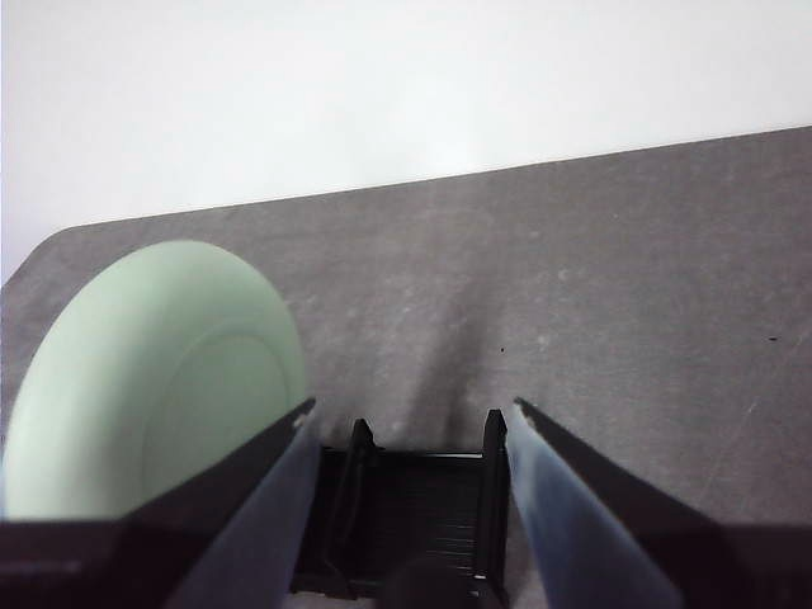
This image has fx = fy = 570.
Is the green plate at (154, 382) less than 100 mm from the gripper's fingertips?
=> no
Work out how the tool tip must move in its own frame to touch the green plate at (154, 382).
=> 124 mm left / 61 mm down / 135 mm forward
